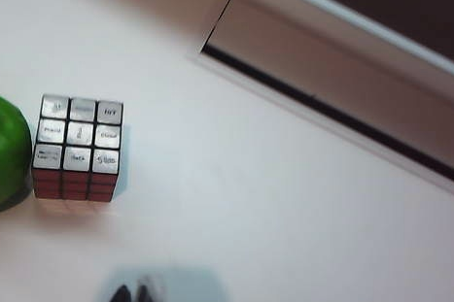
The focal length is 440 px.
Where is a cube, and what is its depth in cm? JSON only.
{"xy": [77, 151], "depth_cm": 29.7}
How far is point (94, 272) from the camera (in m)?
0.32
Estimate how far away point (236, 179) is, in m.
0.38
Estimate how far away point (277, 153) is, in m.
0.40
